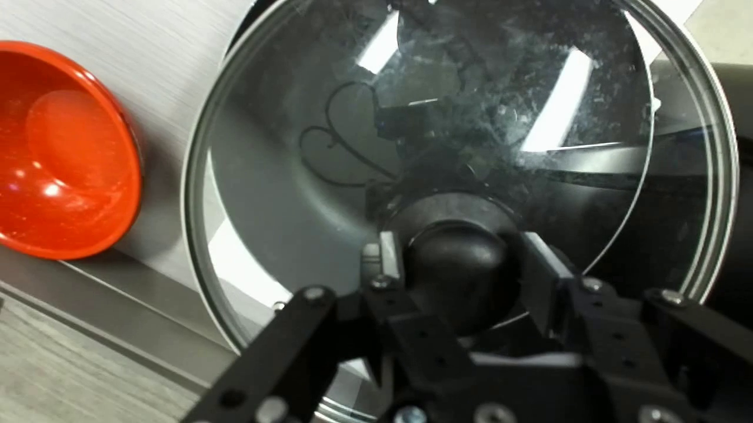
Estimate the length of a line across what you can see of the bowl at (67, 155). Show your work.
True size ≈ 15.0 cm
Opposite edges: (71, 60), (71, 259)
Size in the image = 259 - 60 = 199 px
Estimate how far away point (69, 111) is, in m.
0.35
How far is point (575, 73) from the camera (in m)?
0.17
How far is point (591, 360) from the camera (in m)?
0.09
